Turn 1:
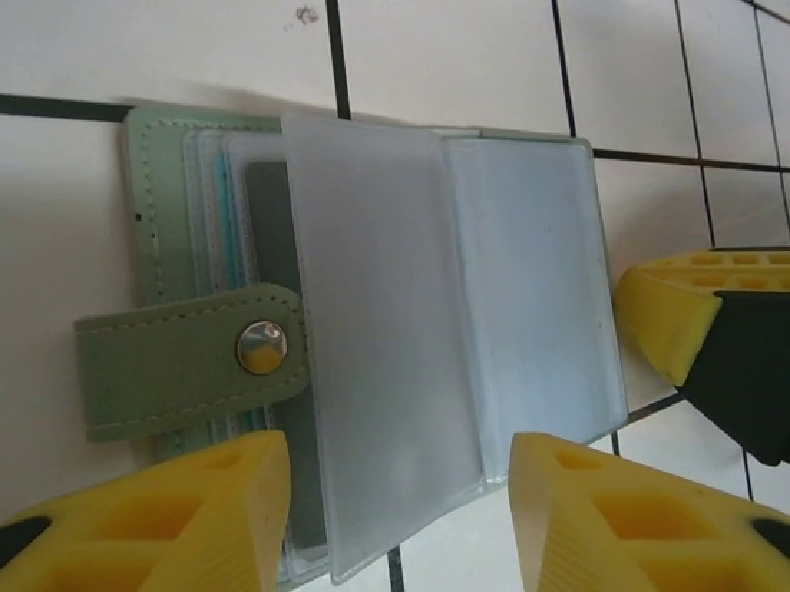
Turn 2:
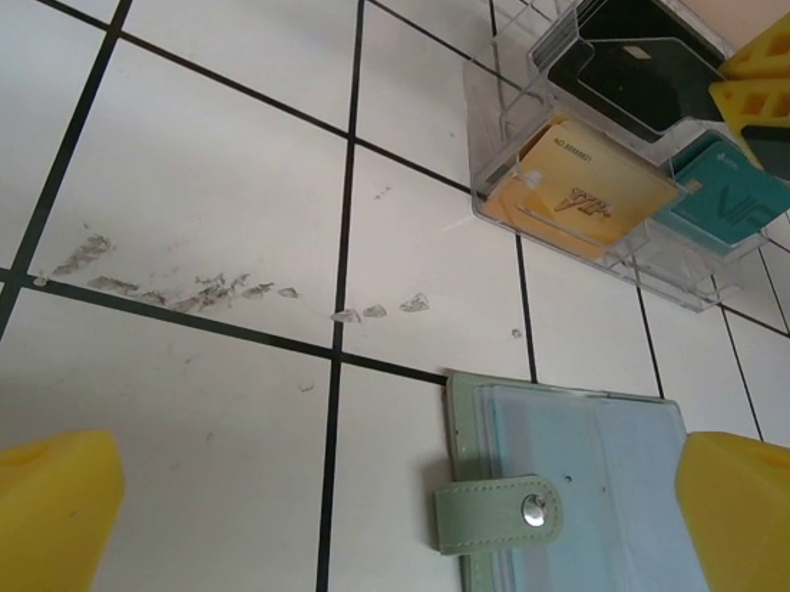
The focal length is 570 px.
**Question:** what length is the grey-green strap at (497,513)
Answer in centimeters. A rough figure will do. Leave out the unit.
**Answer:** 4

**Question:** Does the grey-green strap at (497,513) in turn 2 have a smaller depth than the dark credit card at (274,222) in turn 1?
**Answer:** No

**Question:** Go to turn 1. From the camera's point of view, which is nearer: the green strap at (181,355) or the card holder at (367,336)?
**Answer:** green strap

